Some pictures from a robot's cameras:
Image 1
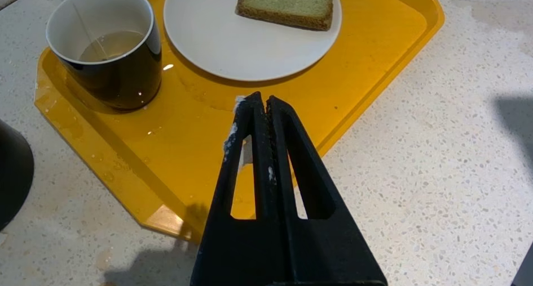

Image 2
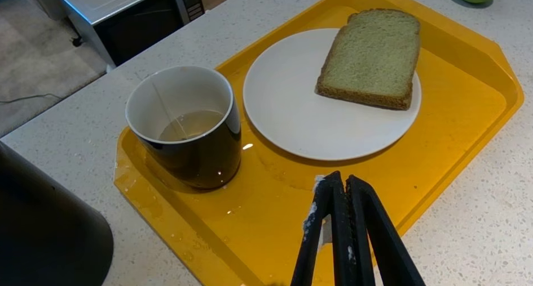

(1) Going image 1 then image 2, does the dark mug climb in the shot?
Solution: no
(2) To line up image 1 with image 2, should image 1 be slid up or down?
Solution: down
